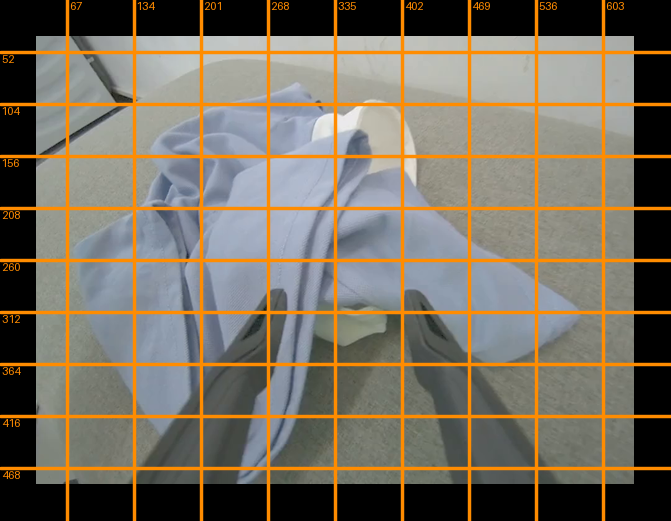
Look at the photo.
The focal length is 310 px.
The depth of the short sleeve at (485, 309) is 14.2 centimetres.
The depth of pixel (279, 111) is 28.9 centimetres.
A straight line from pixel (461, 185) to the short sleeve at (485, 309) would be 12.7 centimetres long.
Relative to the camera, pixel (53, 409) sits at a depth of 19.7 centimetres.
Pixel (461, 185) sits 23.6 centimetres from the camera.
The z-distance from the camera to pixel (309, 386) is 16.9 centimetres.
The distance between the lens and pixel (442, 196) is 23.0 centimetres.
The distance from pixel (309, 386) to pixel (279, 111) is 24.4 centimetres.
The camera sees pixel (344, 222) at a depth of 14.5 centimetres.
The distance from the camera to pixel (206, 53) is 83.1 centimetres.
